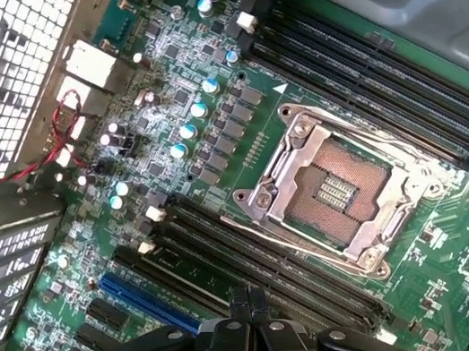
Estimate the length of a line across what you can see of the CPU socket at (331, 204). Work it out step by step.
Actual size: about 7.7 cm
Edges: (309, 250), (370, 128)
Size in pixels = sqrt((370 - 309)^2 + (250 - 128)^2) = 136 px
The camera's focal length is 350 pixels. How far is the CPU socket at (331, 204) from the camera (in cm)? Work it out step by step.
Depth = focal length * actual size / size in pixels = 350 * 7.7 / 136 = 19.8 cm
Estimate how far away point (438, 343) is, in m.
0.207
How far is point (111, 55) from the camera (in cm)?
18.6
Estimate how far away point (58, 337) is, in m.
0.239
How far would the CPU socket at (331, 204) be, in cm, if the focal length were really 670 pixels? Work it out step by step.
Depth = focal length * actual size / size in pixels = 670 * 7.7 / 136 = 37.9 cm
